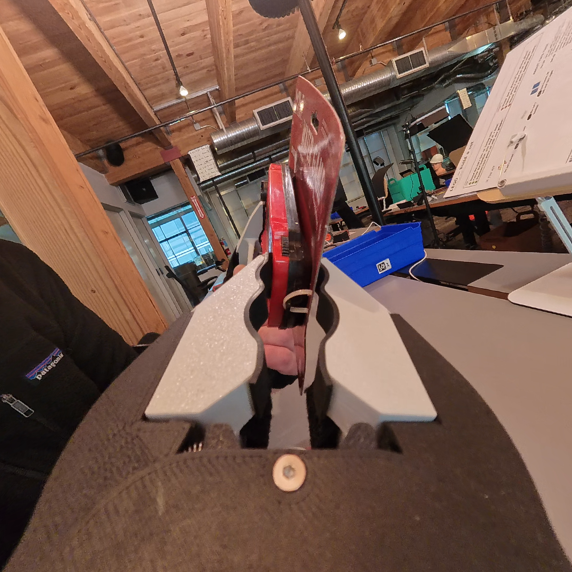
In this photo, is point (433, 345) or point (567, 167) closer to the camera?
point (567, 167)

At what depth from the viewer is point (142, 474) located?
5.0cm

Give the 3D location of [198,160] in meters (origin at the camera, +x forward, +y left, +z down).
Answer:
(2.878, 0.894, -1.308)

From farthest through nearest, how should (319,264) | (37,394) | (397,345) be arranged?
(37,394) > (319,264) > (397,345)

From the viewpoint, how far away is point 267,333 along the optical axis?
25.2 cm

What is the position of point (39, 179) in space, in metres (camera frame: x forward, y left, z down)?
(0.753, 0.655, -0.287)

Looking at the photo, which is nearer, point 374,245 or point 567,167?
point 567,167

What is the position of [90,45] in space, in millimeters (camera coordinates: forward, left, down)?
(2441, 1701, -2112)

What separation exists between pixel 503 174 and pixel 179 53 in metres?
4.39

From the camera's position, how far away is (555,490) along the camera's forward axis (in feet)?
0.64

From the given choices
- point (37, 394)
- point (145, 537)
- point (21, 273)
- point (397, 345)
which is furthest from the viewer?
point (21, 273)

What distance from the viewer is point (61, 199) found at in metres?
0.77

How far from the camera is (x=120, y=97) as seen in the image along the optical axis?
373.9 cm

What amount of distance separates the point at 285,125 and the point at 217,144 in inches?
48.87

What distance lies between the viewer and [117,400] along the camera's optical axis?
0.219 ft

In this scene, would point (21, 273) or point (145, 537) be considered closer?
point (145, 537)

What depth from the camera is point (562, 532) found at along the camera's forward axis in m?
0.17

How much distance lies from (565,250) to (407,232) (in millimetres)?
2069

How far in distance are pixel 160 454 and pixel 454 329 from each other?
0.46 m

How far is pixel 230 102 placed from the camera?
436.3cm

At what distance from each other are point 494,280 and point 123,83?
158.11 inches

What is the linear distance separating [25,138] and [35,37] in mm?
3078

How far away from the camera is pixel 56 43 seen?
8.861ft
